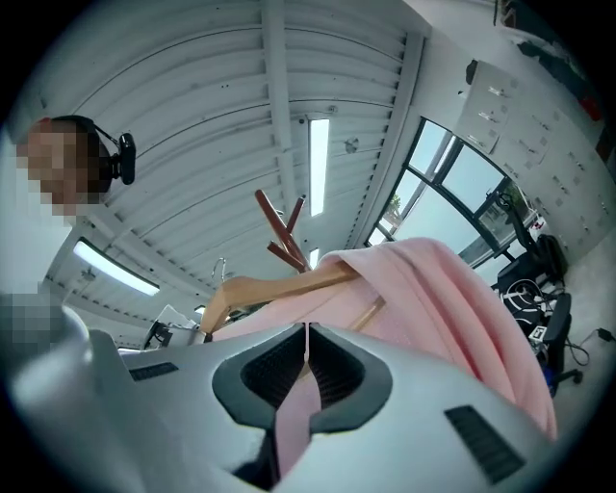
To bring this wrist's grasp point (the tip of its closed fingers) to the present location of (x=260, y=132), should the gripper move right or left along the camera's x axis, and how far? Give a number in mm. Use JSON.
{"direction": "left", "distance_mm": 427}

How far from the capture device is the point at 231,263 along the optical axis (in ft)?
7.016

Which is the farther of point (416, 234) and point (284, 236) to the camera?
point (416, 234)

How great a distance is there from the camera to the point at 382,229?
318.9 centimetres

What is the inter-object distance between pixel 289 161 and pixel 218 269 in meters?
1.856

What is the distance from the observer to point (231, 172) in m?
1.206

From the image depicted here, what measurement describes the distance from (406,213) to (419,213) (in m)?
0.258

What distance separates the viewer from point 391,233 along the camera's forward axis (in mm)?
3048

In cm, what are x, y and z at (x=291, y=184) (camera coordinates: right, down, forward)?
(-19.6, -71.2, 152.7)

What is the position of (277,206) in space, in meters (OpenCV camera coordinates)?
(-0.406, -0.551, 1.834)

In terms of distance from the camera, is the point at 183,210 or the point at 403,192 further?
the point at 403,192

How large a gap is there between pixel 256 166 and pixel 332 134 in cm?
92.8

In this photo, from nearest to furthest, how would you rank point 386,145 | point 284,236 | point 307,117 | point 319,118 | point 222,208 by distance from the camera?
point 284,236
point 319,118
point 307,117
point 222,208
point 386,145

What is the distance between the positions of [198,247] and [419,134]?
3.445 metres

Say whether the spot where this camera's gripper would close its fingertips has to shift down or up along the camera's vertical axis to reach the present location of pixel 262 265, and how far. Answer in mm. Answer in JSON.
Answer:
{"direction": "down", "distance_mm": 253}

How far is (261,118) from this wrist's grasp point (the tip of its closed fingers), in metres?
1.513

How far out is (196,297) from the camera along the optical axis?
2171mm

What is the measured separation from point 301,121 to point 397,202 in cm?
229.3

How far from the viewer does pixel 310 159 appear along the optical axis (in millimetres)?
1200

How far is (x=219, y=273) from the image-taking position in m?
2.163

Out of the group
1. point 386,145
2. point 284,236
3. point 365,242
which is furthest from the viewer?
point 365,242

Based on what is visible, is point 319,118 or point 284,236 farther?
point 319,118

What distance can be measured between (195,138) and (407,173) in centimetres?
288.4

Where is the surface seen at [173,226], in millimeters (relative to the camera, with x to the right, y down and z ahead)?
(-1420, -234, 1205)

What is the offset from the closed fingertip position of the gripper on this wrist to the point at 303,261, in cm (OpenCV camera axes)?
(-0.4, -2.7, 19.7)

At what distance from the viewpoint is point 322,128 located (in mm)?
1006

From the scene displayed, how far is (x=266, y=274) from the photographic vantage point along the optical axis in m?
2.999
